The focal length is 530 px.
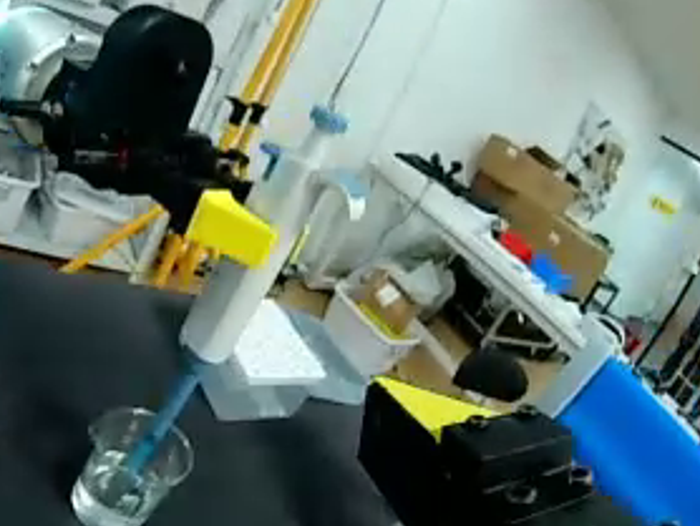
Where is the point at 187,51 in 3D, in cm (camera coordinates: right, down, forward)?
(-8.8, -11.9, 27.2)

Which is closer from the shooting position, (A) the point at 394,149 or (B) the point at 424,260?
(A) the point at 394,149

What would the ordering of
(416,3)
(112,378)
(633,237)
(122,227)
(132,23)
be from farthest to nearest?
(633,237) > (416,3) > (122,227) > (112,378) > (132,23)

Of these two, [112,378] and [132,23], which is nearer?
[132,23]

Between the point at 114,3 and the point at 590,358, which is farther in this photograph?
the point at 114,3

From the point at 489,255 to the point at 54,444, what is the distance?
6.193 feet

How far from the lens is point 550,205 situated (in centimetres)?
365.1

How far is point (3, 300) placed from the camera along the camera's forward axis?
0.437 m

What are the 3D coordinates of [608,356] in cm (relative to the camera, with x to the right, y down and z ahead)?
(19.3, 7.0, 35.3)

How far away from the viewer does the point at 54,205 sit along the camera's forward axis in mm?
1573

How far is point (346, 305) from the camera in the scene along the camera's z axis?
2.400 m

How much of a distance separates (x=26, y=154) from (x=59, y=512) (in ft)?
5.848

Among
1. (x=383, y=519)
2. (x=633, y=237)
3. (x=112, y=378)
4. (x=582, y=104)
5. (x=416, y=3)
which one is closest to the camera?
(x=112, y=378)

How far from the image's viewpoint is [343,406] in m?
0.627

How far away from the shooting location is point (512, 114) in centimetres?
347.4

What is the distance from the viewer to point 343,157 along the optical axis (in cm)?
283.2

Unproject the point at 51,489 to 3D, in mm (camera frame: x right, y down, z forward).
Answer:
(-200, 173, 316)

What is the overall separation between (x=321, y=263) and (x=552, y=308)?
1.469m

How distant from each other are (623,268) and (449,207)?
4744 mm

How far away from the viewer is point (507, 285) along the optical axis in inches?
78.50

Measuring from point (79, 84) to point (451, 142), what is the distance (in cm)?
316.8

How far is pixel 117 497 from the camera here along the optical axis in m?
0.293

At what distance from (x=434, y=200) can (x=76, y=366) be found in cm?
204.0
